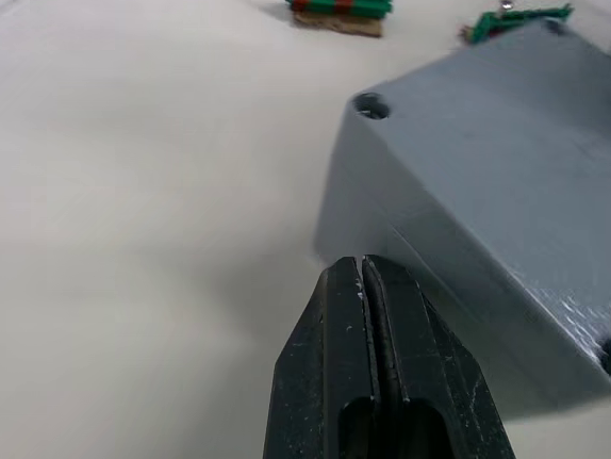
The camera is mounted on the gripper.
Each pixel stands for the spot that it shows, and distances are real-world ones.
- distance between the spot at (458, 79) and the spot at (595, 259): 4.7 centimeters
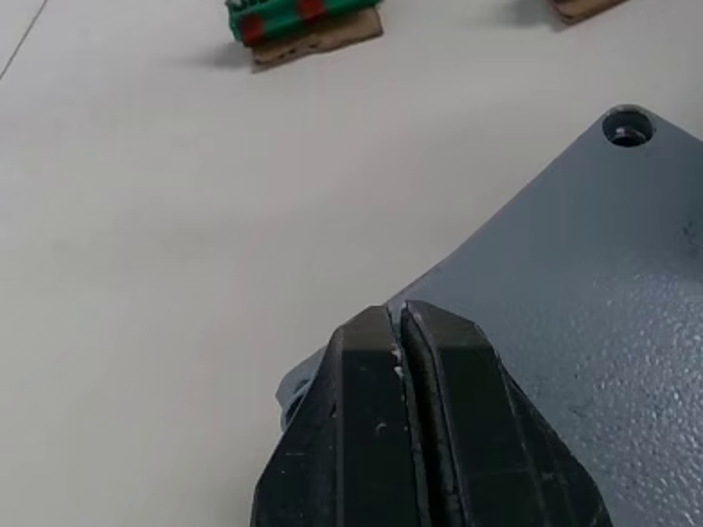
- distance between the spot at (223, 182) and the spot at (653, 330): 12.7 centimeters
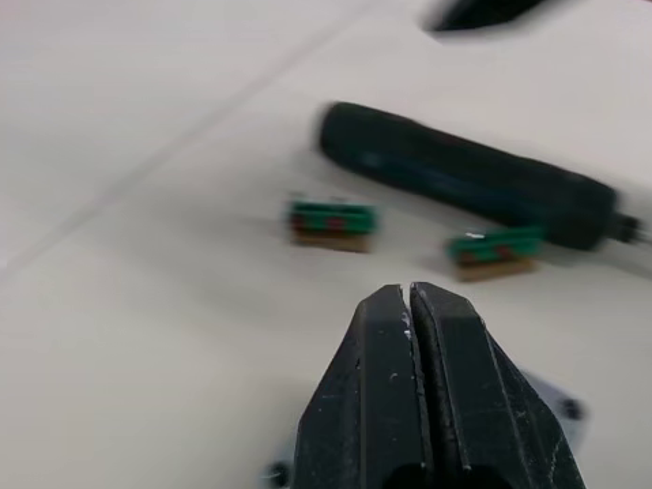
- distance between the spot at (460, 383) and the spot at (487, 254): 20.8 centimeters
